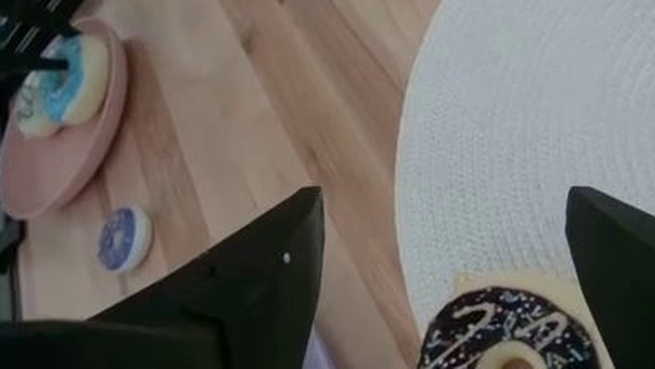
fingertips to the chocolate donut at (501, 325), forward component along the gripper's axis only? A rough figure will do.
7 centimeters
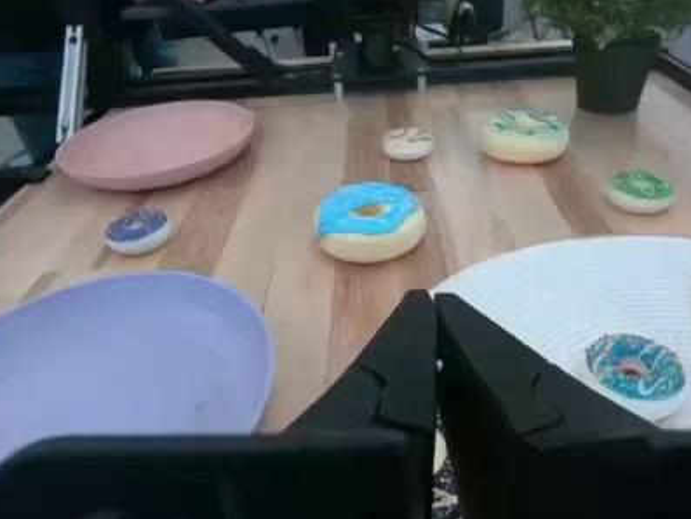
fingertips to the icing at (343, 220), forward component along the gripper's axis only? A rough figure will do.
29 centimeters
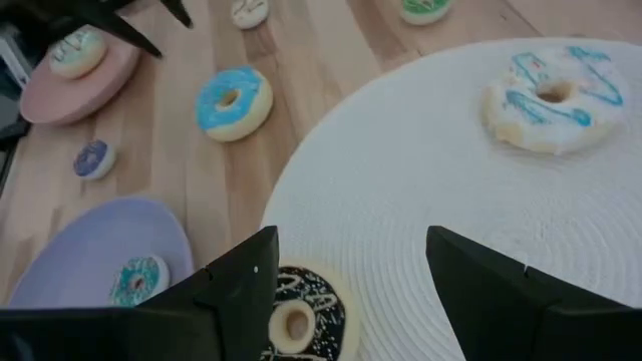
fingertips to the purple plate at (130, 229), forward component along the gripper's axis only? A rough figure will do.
18 centimeters
